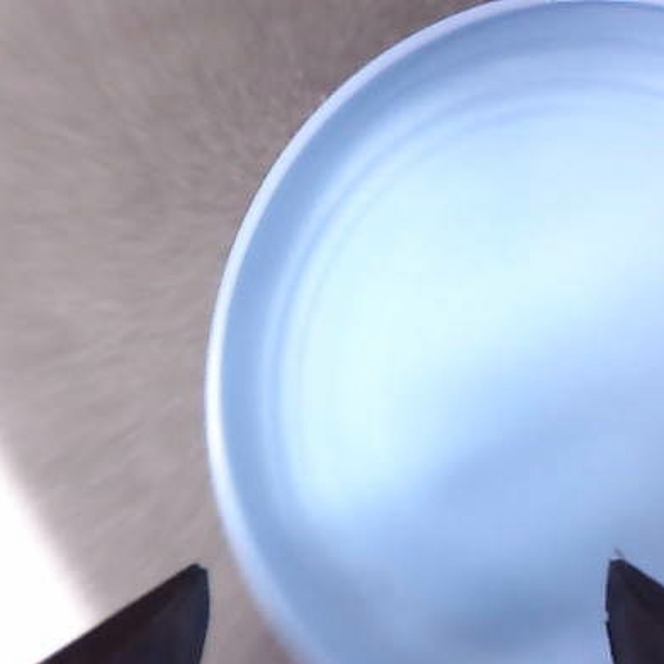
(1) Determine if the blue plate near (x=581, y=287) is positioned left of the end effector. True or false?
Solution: False
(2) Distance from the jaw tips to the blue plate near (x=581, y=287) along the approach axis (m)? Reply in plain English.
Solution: The fingertips would draw level with the blue plate near (x=581, y=287) after a forward move of 0.099 meters.
